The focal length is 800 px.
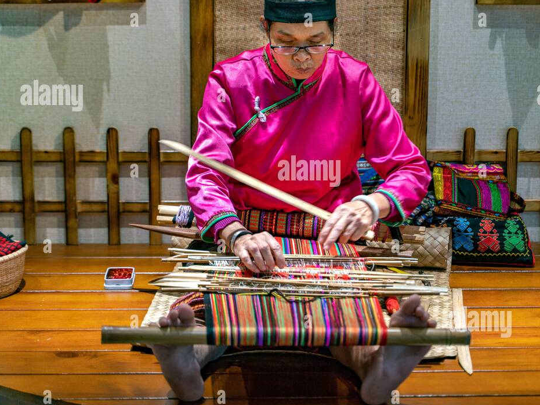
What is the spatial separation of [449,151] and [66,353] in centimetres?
257

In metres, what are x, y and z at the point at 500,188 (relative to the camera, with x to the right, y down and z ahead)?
(1.31, -0.08, 4.47)

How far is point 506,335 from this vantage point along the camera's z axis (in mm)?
3261

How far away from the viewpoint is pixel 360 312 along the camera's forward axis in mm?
2428

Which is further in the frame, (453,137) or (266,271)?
(453,137)

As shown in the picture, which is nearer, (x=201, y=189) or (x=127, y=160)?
(x=201, y=189)

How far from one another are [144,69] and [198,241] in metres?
1.71

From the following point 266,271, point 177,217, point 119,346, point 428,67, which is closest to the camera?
point 266,271

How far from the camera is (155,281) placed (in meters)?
2.77

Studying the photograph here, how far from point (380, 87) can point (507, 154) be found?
1.67 meters

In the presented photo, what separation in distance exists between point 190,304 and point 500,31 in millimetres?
2719

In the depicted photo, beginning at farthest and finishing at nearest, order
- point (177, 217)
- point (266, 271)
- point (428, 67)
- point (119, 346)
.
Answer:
point (428, 67), point (177, 217), point (119, 346), point (266, 271)

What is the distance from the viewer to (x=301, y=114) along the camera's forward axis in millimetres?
3259

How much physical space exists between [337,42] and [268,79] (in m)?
1.41

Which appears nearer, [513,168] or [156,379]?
[156,379]

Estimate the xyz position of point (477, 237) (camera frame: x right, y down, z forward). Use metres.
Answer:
(1.13, 0.19, 4.27)

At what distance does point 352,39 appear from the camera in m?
4.56

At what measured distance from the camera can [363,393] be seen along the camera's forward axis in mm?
2595

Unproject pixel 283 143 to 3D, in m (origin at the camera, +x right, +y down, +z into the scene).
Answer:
(0.06, -0.24, 3.28)

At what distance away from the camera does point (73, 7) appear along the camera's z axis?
4.58 metres

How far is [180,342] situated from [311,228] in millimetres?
1081

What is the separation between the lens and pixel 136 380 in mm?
2844

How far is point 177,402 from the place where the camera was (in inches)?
105
